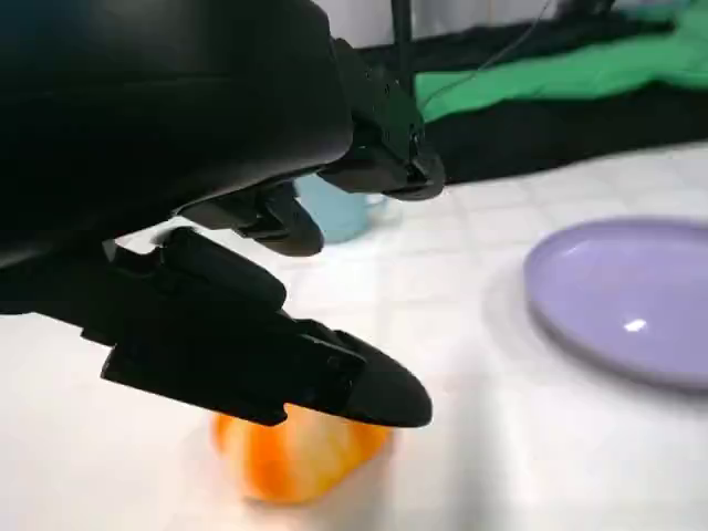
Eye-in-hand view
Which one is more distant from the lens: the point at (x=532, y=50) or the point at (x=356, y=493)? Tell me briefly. The point at (x=532, y=50), I'd say.
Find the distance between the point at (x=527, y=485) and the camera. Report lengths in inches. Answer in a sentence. The point at (x=527, y=485) sits about 8.7 in away.
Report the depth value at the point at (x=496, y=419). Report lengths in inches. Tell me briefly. Looks like 10.2 in.
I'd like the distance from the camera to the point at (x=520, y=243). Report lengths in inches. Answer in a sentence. It's roughly 16.6 in from the lens.
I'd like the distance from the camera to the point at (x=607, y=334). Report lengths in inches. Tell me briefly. Estimated at 11.6 in.
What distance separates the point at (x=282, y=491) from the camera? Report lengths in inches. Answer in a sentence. Its depth is about 8.6 in.
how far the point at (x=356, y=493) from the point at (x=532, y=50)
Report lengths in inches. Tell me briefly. About 30.3 in apart.
